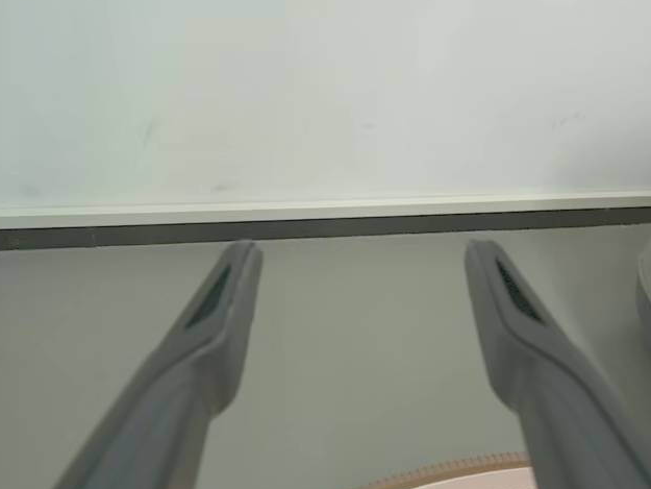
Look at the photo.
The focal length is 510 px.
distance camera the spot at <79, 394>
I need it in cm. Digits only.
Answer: 59.9
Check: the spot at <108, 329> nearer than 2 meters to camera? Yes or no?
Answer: yes
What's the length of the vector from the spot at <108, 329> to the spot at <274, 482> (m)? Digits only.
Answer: 0.290
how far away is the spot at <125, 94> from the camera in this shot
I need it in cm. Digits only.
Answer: 61.0
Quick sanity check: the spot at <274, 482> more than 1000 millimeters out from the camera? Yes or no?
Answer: no
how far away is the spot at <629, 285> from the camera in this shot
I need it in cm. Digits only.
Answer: 76.8
